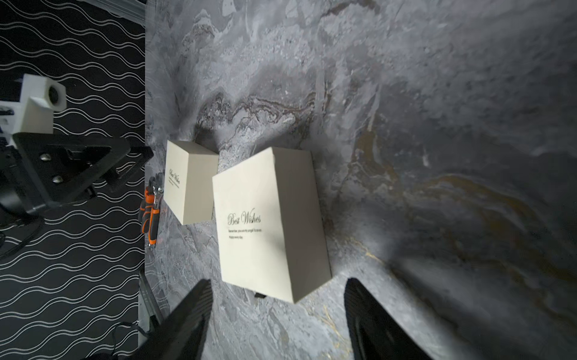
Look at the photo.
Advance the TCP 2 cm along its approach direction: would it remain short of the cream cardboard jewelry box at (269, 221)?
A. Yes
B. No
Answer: A
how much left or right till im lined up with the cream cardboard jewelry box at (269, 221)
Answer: 0.7 cm to the left
